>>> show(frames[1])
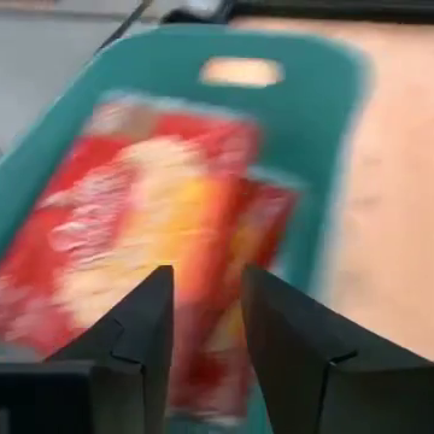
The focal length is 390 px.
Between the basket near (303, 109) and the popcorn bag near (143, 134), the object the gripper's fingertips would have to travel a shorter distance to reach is the popcorn bag.
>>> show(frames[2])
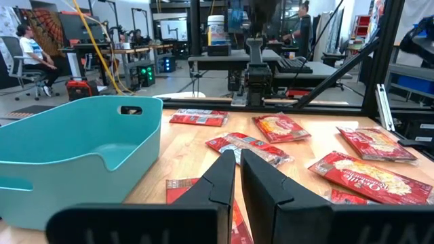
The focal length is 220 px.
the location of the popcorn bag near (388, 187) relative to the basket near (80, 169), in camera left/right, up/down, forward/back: 17.0 inches right, 2.1 inches down and 4.3 inches forward
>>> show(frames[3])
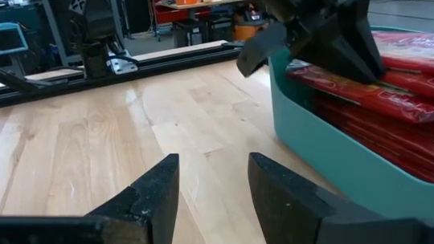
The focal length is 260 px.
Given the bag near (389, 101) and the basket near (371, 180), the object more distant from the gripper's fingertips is the bag.
